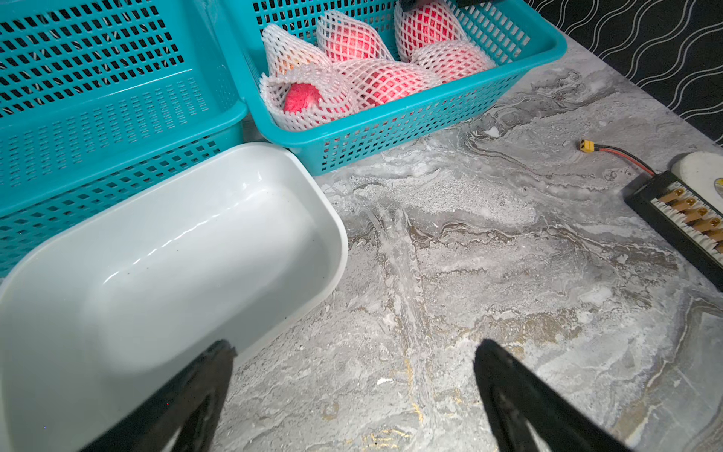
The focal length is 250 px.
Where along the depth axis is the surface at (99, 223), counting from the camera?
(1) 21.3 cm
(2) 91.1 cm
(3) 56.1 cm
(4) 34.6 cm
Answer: 1
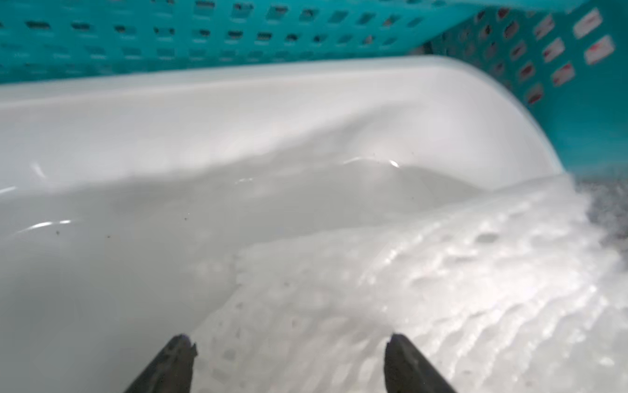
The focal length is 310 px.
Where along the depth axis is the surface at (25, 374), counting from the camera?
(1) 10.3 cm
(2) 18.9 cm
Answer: 1
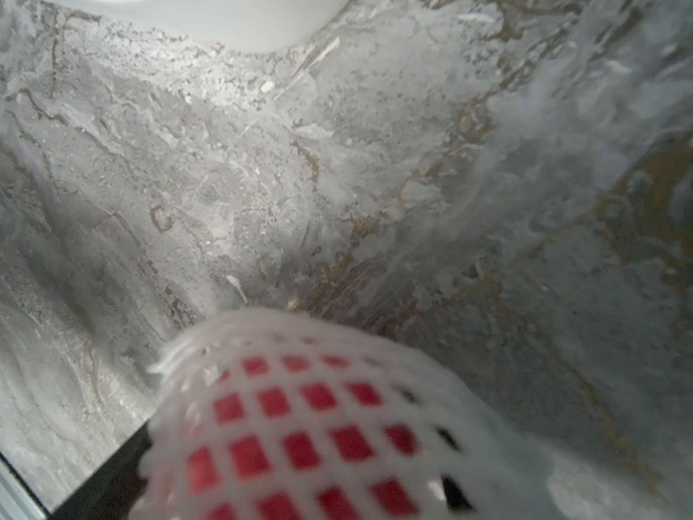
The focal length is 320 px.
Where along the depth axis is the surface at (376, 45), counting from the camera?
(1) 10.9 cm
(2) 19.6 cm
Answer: 1
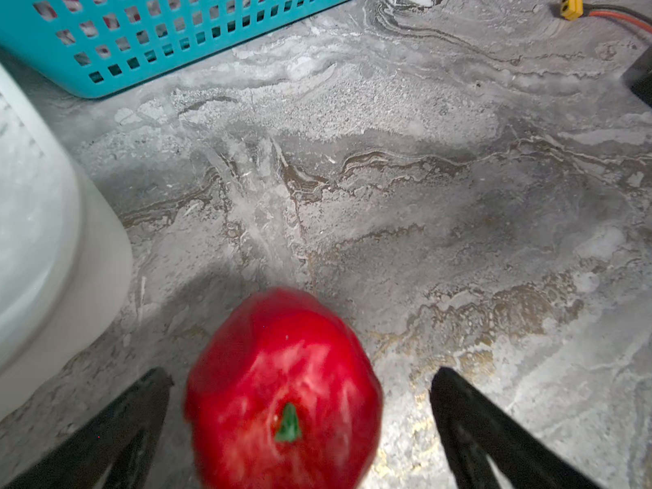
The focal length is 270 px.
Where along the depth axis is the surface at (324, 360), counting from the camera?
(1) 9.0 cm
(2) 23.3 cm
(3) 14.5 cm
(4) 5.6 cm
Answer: 1
